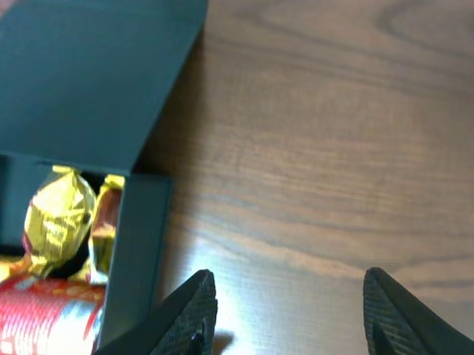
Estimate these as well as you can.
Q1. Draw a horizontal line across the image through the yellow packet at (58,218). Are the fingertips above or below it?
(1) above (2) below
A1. (2) below

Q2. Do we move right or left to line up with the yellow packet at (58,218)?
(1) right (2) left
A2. (2) left

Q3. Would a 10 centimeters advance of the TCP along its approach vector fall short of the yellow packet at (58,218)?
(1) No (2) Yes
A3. (2) Yes

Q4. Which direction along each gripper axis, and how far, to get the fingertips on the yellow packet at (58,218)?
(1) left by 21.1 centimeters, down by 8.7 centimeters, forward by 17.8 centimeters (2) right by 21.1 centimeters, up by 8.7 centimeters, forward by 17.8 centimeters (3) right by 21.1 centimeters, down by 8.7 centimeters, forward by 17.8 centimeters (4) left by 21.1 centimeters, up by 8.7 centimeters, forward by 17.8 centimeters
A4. (1) left by 21.1 centimeters, down by 8.7 centimeters, forward by 17.8 centimeters

